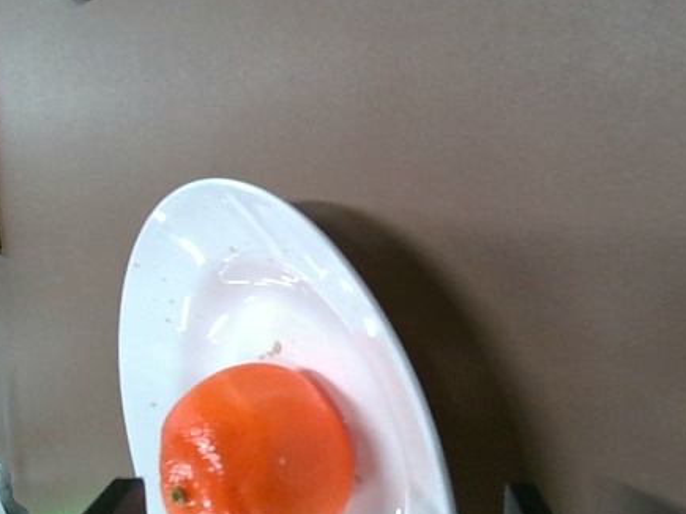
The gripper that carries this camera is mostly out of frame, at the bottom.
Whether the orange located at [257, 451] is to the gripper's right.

No.

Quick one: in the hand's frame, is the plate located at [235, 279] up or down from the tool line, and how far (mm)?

The gripper should go 45 millimetres up.

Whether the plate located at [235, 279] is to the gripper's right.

No.

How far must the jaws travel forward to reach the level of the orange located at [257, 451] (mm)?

It's 39 millimetres.

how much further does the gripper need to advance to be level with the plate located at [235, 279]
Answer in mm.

About 109 millimetres.

